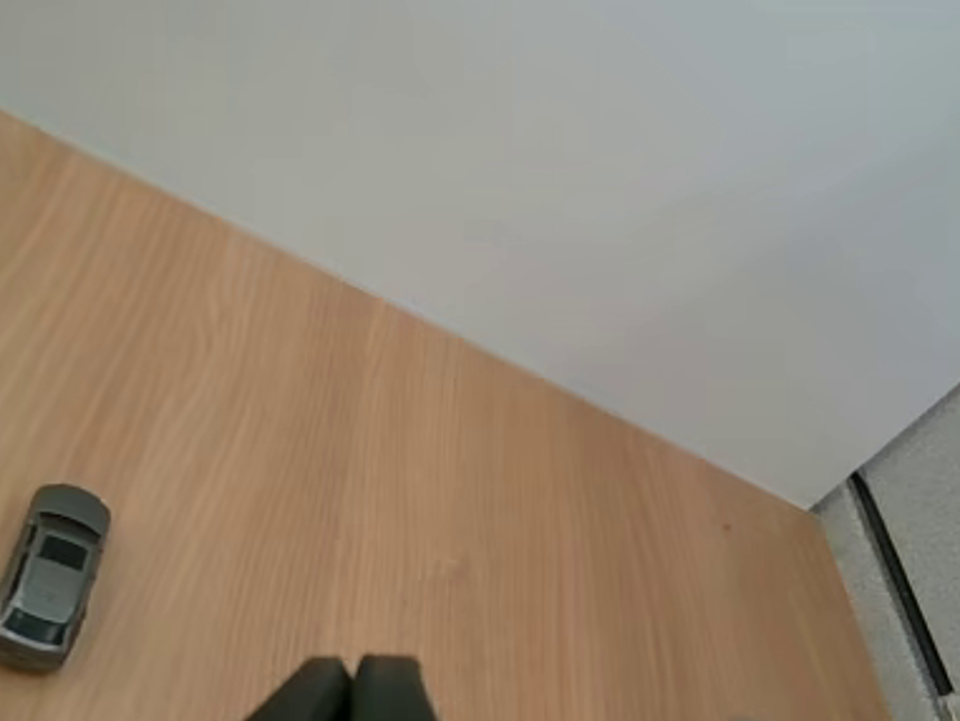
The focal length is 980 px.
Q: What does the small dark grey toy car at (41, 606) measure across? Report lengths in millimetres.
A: 25 millimetres
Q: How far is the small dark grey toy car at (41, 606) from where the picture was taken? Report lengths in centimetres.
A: 28.9 centimetres
